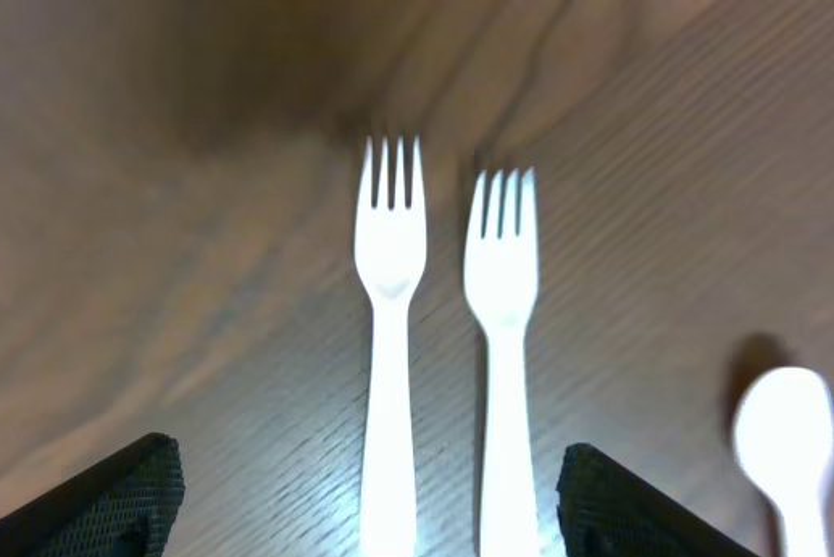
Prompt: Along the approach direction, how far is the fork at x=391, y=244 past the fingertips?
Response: About 106mm.

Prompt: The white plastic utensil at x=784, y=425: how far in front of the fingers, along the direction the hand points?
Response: About 83mm.

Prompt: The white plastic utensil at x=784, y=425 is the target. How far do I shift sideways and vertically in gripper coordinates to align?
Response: 154mm to the right, then 55mm down.

